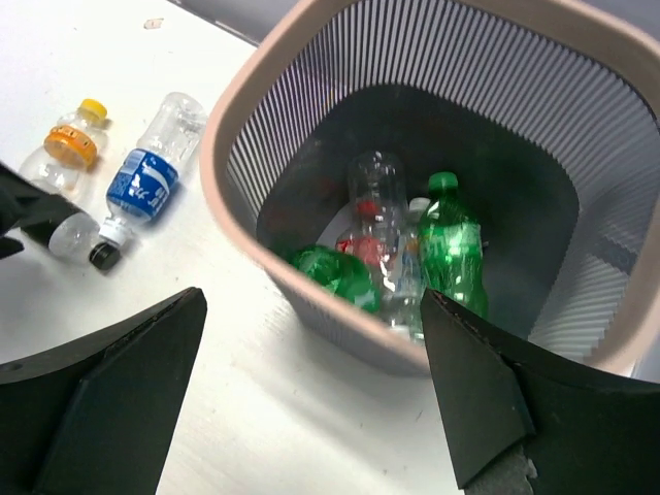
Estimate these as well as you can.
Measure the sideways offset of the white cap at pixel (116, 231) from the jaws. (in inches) left: 9.8 in
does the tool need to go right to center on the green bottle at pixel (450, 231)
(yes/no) yes
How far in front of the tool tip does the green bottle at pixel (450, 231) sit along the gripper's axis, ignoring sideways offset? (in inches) 7.2 in
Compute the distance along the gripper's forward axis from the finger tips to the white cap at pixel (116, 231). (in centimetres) 23.7 cm
